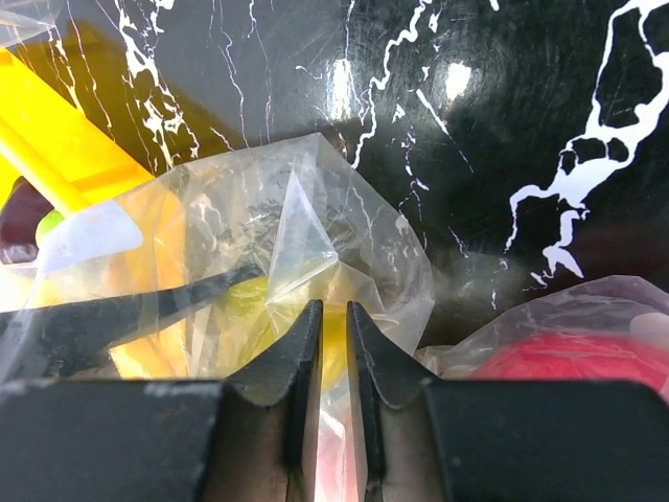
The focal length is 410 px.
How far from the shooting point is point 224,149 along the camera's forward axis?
20.7 centimetres

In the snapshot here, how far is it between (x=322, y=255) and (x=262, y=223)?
0.141 feet

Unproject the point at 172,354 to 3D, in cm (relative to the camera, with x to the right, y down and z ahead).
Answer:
(-7.5, 4.4, 18.4)

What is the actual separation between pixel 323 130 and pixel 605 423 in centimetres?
14.8

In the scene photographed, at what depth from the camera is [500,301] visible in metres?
0.150

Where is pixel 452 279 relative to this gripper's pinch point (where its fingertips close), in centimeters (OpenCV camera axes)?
(4.6, -1.0, 0.9)

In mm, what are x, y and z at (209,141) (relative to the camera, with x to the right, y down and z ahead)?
(-67, -59, 212)

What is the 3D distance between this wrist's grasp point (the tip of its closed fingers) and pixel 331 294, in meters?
0.009

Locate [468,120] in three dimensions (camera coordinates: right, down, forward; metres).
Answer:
(0.040, -0.042, 0.126)

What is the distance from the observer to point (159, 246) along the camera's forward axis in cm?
19.5

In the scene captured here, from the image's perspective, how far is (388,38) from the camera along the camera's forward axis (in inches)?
5.11

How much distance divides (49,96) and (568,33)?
0.323 m

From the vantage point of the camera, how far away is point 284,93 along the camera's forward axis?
0.167 meters

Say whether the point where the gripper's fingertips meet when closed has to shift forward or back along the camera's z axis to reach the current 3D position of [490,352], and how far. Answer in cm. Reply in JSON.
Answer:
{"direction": "back", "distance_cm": 2.0}

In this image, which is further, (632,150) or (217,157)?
(217,157)

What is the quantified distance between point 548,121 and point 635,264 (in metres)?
0.048

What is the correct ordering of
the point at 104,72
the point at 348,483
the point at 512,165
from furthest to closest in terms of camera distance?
the point at 104,72 → the point at 348,483 → the point at 512,165

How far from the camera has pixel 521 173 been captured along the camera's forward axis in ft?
0.407

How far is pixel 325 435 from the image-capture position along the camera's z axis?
160 millimetres

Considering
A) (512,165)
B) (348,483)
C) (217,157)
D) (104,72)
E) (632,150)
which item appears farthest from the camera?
(104,72)

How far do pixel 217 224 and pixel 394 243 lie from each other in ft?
0.287

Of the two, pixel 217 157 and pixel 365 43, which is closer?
pixel 365 43

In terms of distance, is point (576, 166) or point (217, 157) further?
point (217, 157)

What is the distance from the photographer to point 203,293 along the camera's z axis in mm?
185

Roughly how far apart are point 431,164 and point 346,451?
110 mm

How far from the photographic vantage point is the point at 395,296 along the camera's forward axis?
16.5 cm

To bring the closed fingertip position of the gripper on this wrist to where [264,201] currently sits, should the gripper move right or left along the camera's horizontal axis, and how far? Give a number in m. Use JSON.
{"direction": "left", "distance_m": 0.032}
